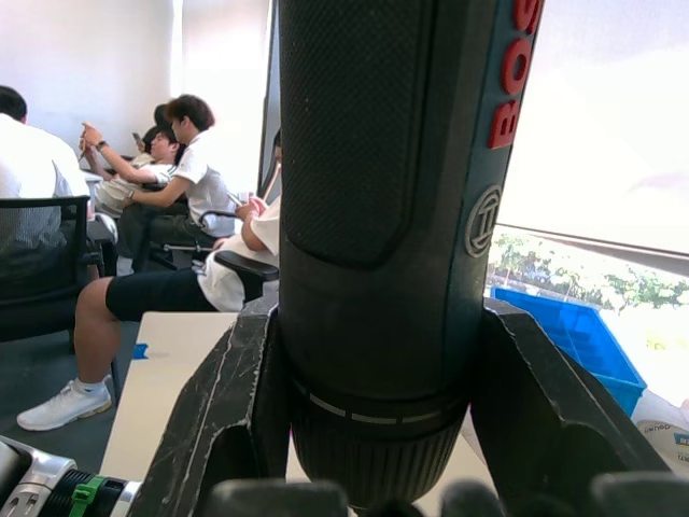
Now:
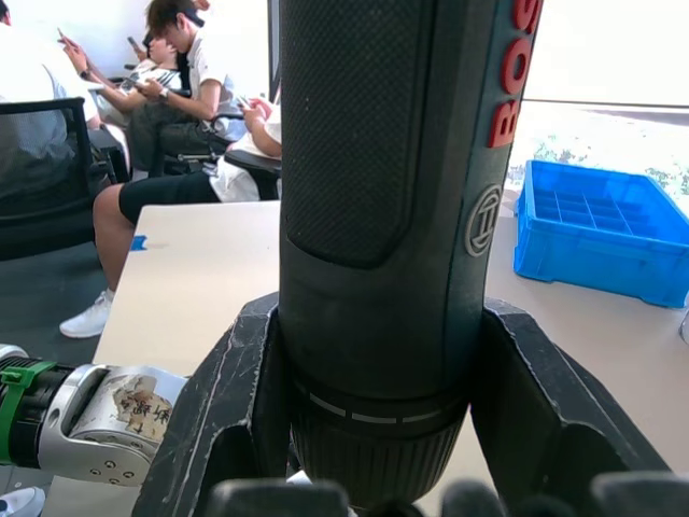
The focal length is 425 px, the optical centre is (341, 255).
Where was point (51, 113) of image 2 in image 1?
[52, 207]
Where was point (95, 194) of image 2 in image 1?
[82, 285]
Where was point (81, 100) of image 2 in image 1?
[86, 198]
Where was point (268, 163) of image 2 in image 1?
[257, 266]
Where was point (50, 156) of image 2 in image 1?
[42, 245]
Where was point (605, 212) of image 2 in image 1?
[559, 341]
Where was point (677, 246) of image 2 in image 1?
[616, 381]
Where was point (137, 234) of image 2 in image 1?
[138, 342]
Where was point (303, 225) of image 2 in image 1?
on the gripper
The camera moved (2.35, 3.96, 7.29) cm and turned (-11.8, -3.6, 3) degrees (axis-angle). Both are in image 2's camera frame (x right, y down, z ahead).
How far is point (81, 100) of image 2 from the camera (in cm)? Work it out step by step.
Match in image 1: (86, 198)
Lens distortion: small
Corrected for the turn = (86, 198) rotated by (11.8, 3.6, -3) degrees = (105, 122)
Parallax in x = 105 − 81 = 24 px
Pixels from centre = 105 − 341 = -236 px
Depth = (focal length × move right − pixels from centre × move ahead) / parallax = (425 × 2.35 − (-236) × 7.29) / 24 = (998.75 − (-1720.44)) / 24 = 2719.19 / 24 = 113.3 cm
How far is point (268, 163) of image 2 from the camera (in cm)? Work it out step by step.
Match in image 1: (257, 266)
Lens distortion: small
Corrected for the turn = (257, 266) rotated by (11.8, 3.6, -3) degrees = (282, 182)
Parallax in y = 182 − 163 = 19 px
Pixels from centre = 182 − 255 = -73 px
Depth = (focal length × move down − pixels from centre × move ahead) / parallax = (425 × 3.96 − (-73) × 7.29) / 19 = (1683 − (-532.17)) / 19 = 2215.17 / 19 = 116.6 cm
